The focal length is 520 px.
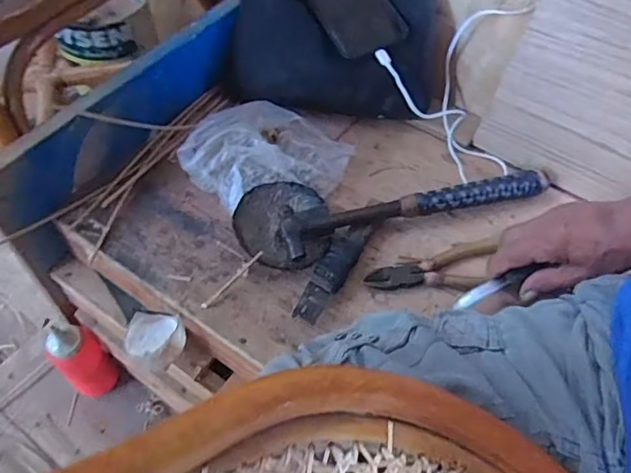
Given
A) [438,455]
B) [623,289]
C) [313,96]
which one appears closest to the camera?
[438,455]

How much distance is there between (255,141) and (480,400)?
1.072 ft

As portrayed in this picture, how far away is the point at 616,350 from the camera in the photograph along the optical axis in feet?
1.077

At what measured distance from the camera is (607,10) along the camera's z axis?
1.640 ft

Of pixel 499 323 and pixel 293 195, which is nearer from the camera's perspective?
pixel 499 323

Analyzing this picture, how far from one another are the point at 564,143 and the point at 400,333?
33.5cm

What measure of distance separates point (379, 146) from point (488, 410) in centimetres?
36.6

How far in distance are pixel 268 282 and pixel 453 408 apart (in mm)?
234

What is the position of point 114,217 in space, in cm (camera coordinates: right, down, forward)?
(-19.9, -1.8, 51.3)

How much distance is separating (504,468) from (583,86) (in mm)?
409

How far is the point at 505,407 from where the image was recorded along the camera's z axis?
31.7cm

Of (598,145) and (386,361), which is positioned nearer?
(386,361)

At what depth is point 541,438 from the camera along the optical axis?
315 mm

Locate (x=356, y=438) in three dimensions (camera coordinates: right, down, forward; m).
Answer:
(0.023, 0.113, 0.290)

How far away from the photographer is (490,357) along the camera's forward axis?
34.8 centimetres

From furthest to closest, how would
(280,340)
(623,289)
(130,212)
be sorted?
(130,212)
(280,340)
(623,289)

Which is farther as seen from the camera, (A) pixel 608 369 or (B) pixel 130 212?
(B) pixel 130 212

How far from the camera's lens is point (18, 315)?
2.563 feet

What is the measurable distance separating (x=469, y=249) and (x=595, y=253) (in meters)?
0.128

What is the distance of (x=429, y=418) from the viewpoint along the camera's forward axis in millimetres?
298

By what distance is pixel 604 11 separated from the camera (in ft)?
1.645

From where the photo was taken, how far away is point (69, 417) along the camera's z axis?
68.6 cm

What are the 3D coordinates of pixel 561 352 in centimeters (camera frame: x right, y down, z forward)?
(16.1, 7.6, 33.8)
